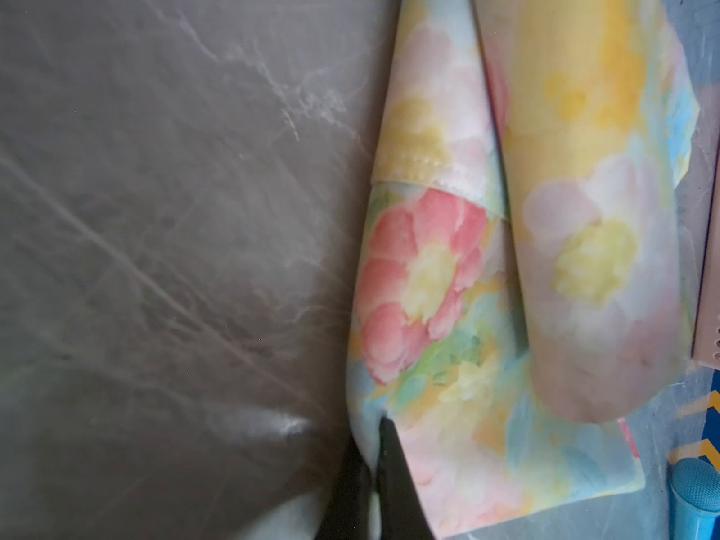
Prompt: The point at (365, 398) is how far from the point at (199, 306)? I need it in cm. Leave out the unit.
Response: 4.8

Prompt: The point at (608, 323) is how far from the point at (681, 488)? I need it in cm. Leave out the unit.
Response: 45.5

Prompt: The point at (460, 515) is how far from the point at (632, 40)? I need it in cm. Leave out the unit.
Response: 14.5

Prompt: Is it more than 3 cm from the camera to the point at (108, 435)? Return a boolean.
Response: True

